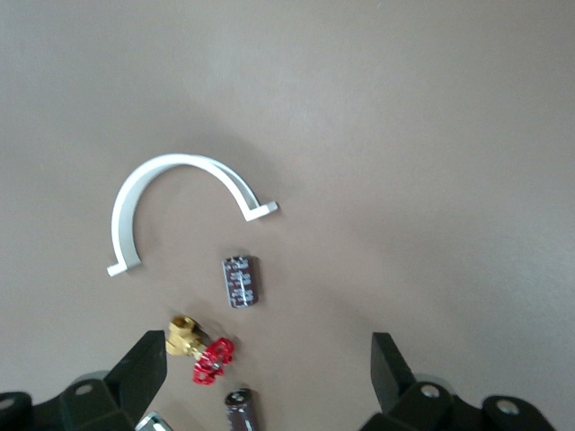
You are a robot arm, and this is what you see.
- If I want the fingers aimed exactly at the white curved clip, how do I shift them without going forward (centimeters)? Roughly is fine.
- 9 centimetres to the left, 10 centimetres up
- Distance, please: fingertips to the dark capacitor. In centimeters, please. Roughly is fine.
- Roughly 18 centimetres
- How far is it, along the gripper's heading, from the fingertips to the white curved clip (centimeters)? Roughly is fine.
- Roughly 19 centimetres
